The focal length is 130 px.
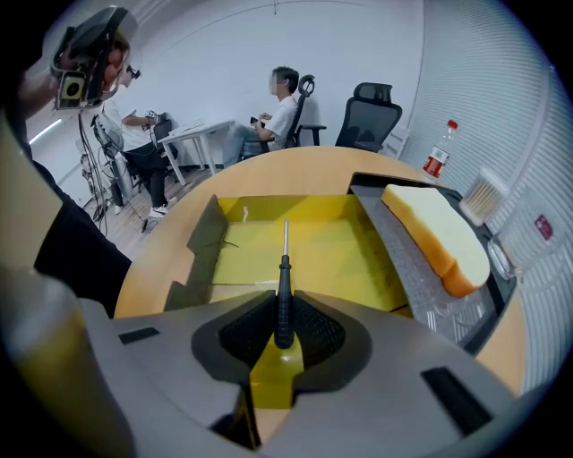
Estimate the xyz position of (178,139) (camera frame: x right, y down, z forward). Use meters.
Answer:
(-1.195, -0.950, 1.090)

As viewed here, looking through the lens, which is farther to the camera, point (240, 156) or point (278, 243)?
point (240, 156)

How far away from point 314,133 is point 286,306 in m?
1.284

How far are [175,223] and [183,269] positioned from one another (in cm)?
10.4

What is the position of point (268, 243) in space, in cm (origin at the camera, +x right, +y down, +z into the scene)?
(-2.5, 2.4, 17.4)

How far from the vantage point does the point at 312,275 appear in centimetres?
14.5

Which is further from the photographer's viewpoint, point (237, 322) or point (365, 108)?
point (365, 108)

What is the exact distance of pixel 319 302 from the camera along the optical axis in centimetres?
8.1

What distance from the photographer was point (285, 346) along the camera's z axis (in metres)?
0.094

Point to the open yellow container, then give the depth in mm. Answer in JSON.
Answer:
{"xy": [349, 259], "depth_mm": 154}

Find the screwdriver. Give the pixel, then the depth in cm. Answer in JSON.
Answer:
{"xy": [285, 269], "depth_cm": 11.8}

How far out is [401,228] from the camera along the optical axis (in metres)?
0.112

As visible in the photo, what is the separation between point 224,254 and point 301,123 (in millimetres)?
1600

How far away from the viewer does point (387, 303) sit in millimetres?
115

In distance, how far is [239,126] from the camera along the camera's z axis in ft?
3.125

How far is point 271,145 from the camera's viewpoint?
1059 mm

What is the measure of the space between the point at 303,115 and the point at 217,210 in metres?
1.563

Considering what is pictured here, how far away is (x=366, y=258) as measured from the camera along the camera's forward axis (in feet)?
0.506

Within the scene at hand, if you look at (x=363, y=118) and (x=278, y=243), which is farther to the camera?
(x=363, y=118)
